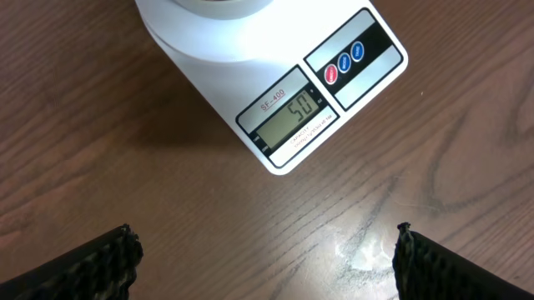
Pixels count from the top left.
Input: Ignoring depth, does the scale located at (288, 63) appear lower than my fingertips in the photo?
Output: No.
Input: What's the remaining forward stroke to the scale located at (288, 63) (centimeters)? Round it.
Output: 15 centimeters.
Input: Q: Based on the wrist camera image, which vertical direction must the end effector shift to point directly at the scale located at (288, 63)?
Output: Up.
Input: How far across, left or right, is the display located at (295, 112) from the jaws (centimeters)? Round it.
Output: 2 centimeters right.
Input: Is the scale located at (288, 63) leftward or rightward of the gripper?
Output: Right.
